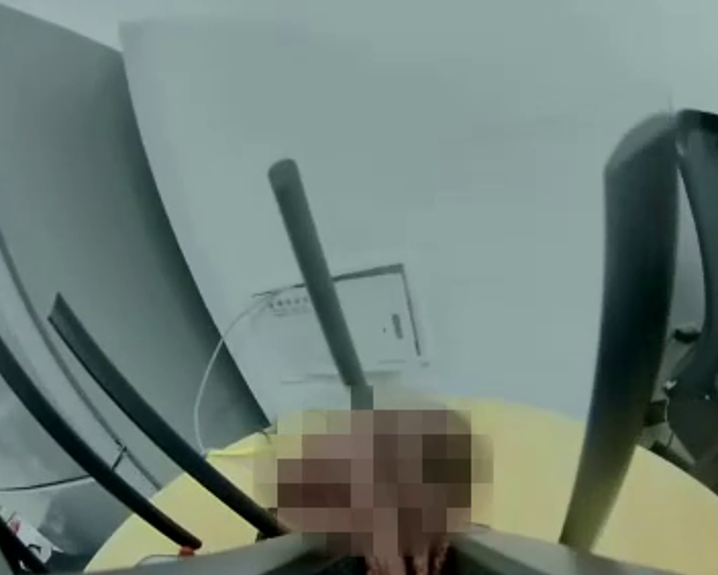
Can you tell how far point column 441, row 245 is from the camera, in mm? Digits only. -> 505
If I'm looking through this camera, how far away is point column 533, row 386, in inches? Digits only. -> 22
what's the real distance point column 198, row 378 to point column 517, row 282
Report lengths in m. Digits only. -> 0.76
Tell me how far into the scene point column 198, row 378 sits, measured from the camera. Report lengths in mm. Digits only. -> 728
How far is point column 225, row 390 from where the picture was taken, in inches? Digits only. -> 33
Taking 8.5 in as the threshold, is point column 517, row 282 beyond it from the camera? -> Yep
